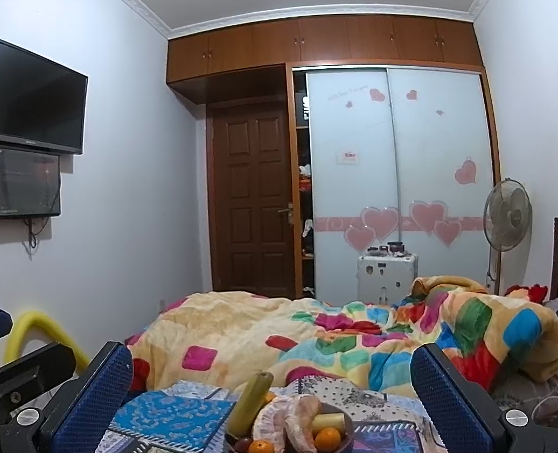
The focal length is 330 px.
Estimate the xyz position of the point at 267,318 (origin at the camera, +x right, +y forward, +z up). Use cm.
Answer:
(-4.0, 113.6, -32.2)

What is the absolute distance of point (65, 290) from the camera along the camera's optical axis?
140.2 cm

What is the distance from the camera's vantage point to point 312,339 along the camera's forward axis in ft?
3.05

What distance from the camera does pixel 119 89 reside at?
6.213 feet

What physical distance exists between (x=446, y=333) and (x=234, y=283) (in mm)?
2485

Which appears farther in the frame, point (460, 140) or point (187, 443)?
point (460, 140)

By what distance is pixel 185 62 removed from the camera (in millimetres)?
2491

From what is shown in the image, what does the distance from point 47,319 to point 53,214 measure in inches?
19.01

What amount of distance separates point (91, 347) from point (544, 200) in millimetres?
2715

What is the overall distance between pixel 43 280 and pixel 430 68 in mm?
2822

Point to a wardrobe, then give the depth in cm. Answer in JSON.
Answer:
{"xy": [398, 188], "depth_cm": 225.9}

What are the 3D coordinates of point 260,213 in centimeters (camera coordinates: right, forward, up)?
(-17.1, 307.3, 12.2)

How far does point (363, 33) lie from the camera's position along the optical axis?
222.4cm

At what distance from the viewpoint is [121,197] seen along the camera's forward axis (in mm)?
1960

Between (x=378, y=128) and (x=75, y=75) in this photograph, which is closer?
(x=75, y=75)

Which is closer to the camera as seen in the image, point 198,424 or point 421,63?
point 198,424

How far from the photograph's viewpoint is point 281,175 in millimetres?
3023

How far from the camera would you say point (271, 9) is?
7.516ft

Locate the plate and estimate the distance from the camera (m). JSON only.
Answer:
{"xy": [347, 436], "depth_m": 0.406}
